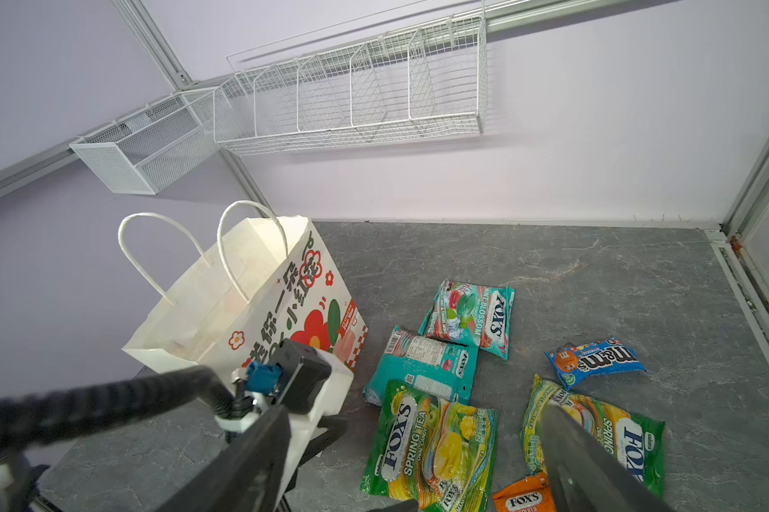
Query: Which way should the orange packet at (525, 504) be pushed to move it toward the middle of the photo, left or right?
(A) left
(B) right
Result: (A) left
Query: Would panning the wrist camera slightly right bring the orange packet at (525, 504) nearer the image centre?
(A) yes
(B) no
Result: (A) yes
